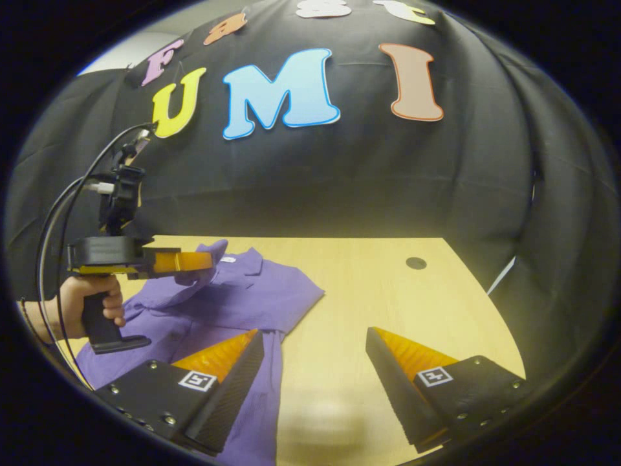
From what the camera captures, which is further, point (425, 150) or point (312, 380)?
point (425, 150)

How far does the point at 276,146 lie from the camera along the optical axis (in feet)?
1.682

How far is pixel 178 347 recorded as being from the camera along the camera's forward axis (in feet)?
0.839

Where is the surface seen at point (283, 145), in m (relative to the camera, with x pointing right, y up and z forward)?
(-0.072, 0.264, 0.509)

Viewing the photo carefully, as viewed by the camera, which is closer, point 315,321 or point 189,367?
point 189,367

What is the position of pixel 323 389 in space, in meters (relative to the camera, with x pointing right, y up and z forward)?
(0.016, -0.241, 0.205)

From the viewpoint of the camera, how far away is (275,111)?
0.460m

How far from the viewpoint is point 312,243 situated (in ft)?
1.994

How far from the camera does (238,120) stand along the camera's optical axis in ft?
1.629

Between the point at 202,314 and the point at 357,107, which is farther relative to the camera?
the point at 357,107

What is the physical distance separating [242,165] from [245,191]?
0.297 ft

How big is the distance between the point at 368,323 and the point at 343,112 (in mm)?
530

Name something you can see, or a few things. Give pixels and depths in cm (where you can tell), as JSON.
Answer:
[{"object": "garment", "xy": [261, 298], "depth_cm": 37.7}, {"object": "cable", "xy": [72, 201]}, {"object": "sleeve", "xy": [183, 291]}]

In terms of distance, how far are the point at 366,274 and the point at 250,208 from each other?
41.0 cm

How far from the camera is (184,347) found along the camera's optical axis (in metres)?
0.259

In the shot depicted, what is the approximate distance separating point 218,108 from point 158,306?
635mm

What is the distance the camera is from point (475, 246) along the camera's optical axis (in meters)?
0.491

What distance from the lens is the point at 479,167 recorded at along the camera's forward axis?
16.11 inches
